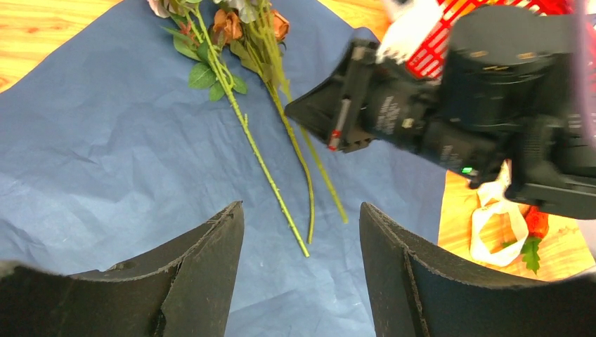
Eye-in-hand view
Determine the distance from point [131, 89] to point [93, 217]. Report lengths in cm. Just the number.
14.9
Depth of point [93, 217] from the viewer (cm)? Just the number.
27.3
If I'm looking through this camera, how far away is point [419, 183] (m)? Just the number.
0.482
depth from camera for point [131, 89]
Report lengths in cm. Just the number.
33.8
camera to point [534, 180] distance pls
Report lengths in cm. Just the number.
19.3
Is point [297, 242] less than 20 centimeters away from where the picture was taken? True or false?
False.
